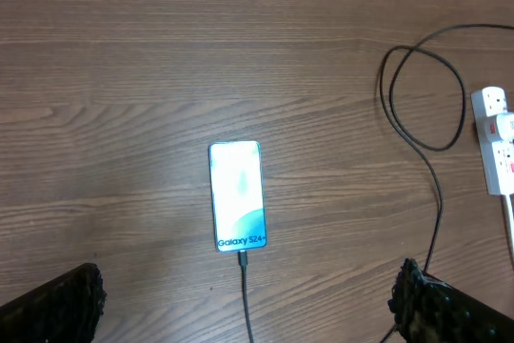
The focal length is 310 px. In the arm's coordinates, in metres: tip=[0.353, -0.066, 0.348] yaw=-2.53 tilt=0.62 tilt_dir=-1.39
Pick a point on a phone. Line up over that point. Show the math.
Phone: pixel (235, 156)
Going straight down, the gripper lands at: (179, 220)
Gap right in the image ~ 0.076 m
Gap up in the image ~ 0.093 m
Image right, in the arm's axes = (cos(yaw), sin(yaw)) = (cos(-2.53), sin(-2.53)) = (-0.819, -0.574)
Image up, in the arm's axes = (-sin(yaw), cos(yaw)) = (0.574, -0.819)
Move = gap right * image right + gap up * image up = 0.076 * (-0.819, -0.574) + 0.093 * (0.574, -0.819) = (-0.009, -0.120) m
Goal = tip + move = (0.353, -0.066) + (-0.009, -0.120) = (0.344, -0.186) m
Length of the move = sqrt((-0.009)**2 + (-0.120)**2) = 0.120 m
Lined up before moving (within 0.02 m)? 0.120 >= 0.02, so no
